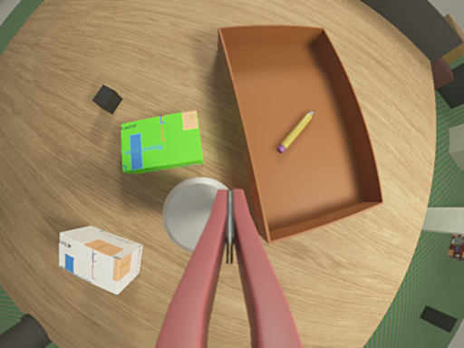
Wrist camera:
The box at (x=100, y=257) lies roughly 17.1 cm from the fingertips.
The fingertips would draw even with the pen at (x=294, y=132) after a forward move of 16.6 cm.
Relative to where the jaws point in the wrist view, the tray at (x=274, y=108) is 2.8 cm up.
